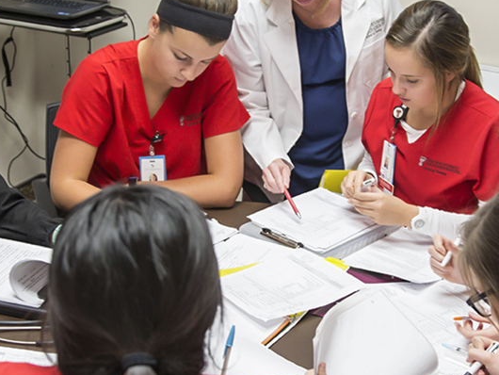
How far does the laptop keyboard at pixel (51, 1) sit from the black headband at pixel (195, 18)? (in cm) 144.1 cm
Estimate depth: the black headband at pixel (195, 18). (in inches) 74.2 in
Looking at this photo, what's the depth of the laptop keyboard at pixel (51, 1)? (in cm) 317.1 cm
